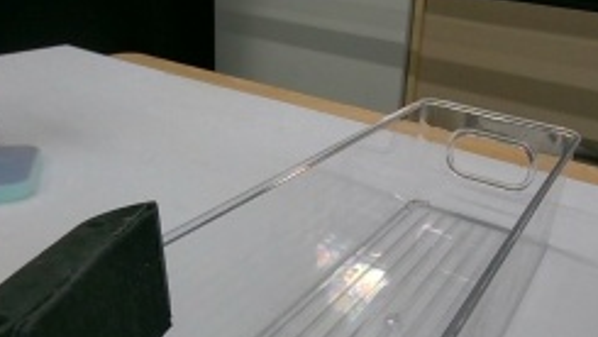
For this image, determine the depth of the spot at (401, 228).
Roughly 32.1 centimeters.
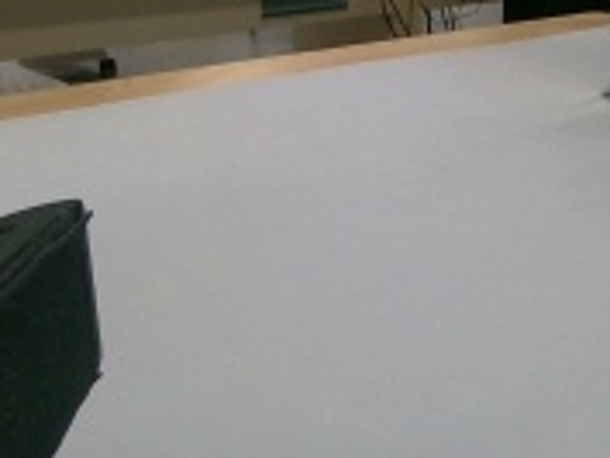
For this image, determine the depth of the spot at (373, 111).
Roughly 43.3 centimeters.
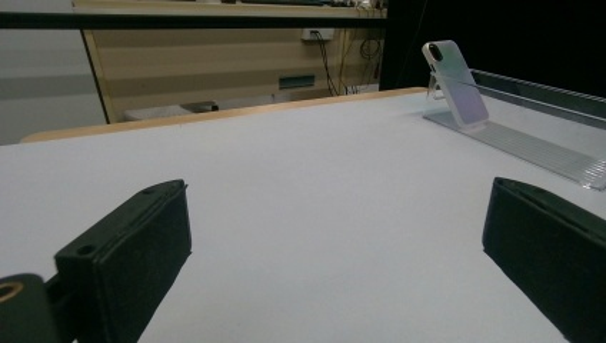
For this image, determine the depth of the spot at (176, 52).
Roughly 131.1 centimeters.
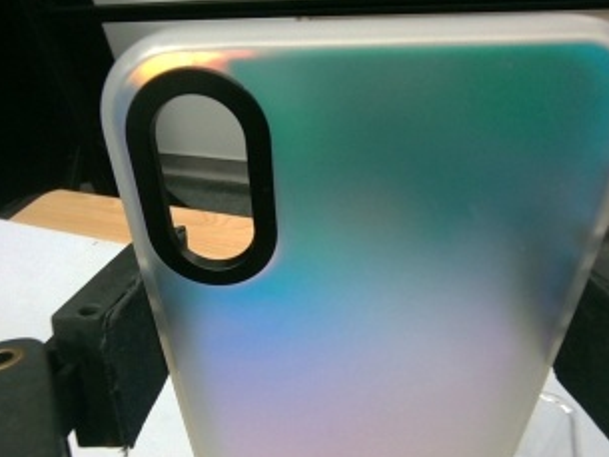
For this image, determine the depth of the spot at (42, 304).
Roughly 43.0 centimeters.
